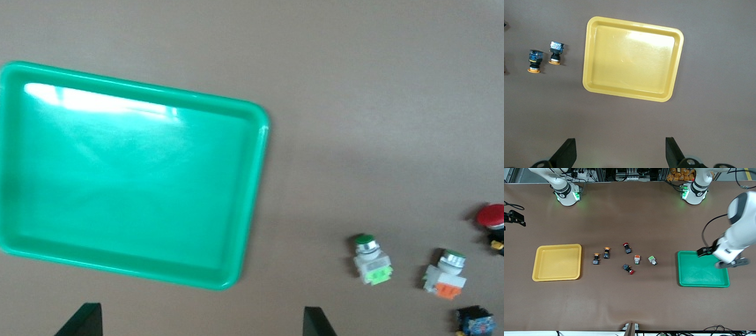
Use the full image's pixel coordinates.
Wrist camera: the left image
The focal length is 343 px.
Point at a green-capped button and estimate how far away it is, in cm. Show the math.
Location: (371, 263)
Edges: (362, 234), (380, 282)
Apparent size = sqrt((380 - 362)**2 + (282 - 234)**2) = 51 px
Real size ~ 6.9 cm
Distance = focal length * real size / apparent size = 343 * 6.9 / 51 = 46.4 cm
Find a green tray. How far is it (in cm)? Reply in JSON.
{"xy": [117, 268], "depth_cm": 46.5}
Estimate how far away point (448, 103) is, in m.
0.440
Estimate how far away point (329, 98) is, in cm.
43.9
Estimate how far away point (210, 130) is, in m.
0.446
